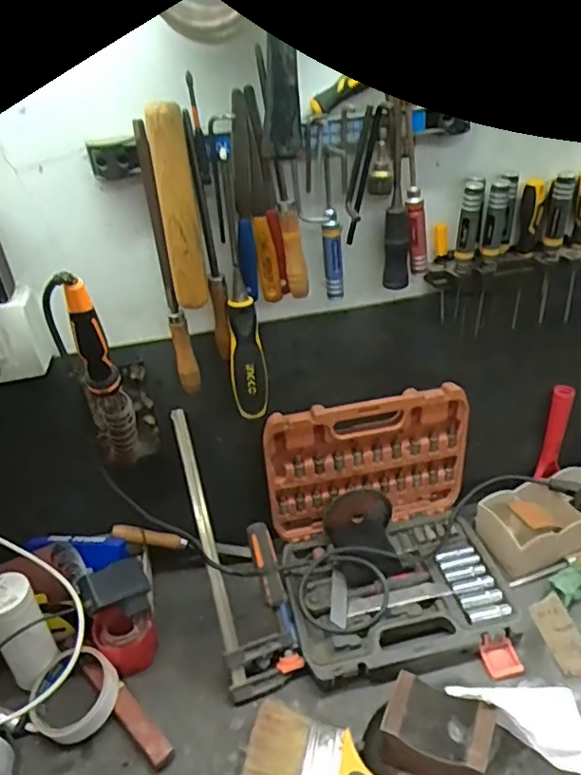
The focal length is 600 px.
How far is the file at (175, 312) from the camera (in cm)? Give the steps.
Edge pixels: (137, 118), (193, 394)
Physical size ~ 26.2 cm
Apparent size = sqrt((193 - 137)**2 + (394 - 118)**2) = 282 px
Depth = focal length * physical size / apparent size = 600 * 26.2 / 282 = 55.7 cm
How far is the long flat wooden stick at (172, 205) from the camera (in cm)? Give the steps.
Edge pixels: (160, 101), (194, 309)
Physical size ~ 18.0 cm
Apparent size = sqrt((194 - 160)**2 + (309 - 101)**2) = 211 px
Depth = focal length * physical size / apparent size = 600 * 18.0 / 211 = 51.2 cm
